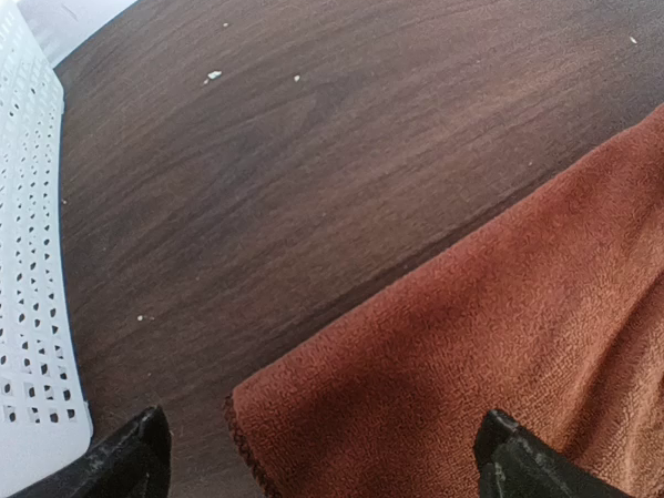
Quick one: is the cloth at (534, 321) leftward of the tool tip?
1) No
2) Yes
Answer:
1
Tell me whether the white perforated basket at (22, 420) is left or right of the end effector.
1) left
2) right
Answer:
1
What depth would a depth sensor at the camera report for the cloth at (534, 321)?
1) 11 cm
2) 7 cm
3) 4 cm
Answer:
1
Say the depth of the white perforated basket at (22, 420).
1) 2 cm
2) 4 cm
3) 10 cm
4) 6 cm
Answer:
3
